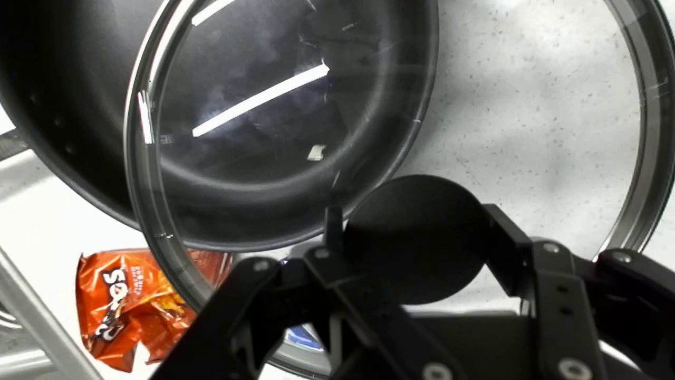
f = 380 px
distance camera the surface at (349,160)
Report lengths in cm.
30.1 cm

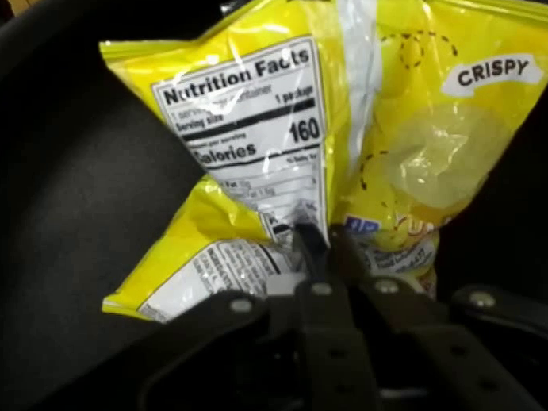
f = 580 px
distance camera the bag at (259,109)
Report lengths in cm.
14.8 cm

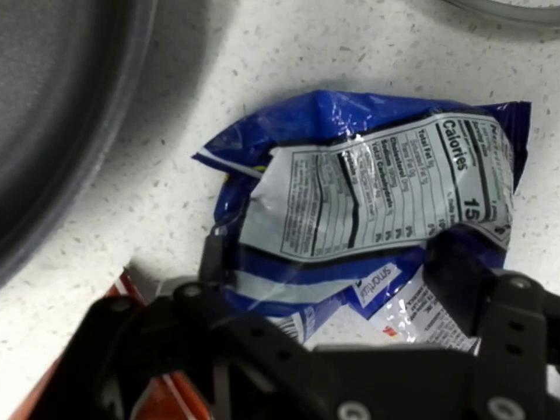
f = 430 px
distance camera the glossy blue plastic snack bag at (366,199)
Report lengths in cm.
15.3 cm

